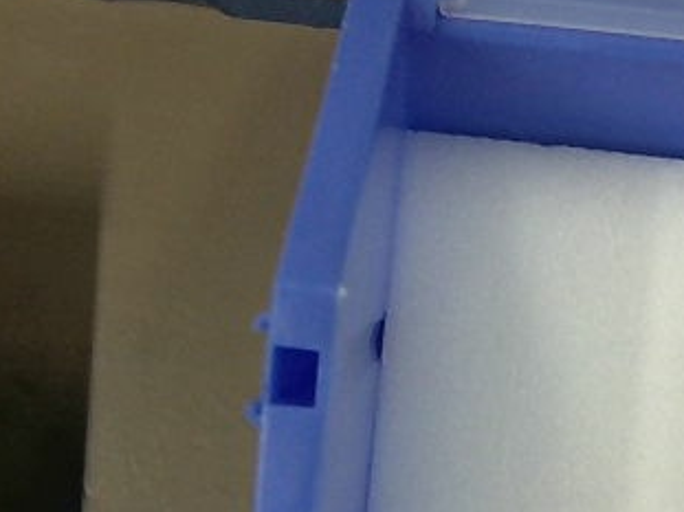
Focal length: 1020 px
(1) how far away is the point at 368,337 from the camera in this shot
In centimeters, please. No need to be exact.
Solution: 24 centimeters or so.
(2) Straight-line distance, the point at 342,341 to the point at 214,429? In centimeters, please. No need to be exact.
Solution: approx 14 centimeters
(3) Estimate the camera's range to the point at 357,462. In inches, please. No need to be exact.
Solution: Roughly 10 inches.
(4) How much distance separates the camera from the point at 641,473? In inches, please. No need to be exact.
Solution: Looks like 11 inches.
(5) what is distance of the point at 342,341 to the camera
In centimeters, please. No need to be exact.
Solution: Around 19 centimeters.
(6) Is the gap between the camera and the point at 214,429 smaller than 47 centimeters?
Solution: yes
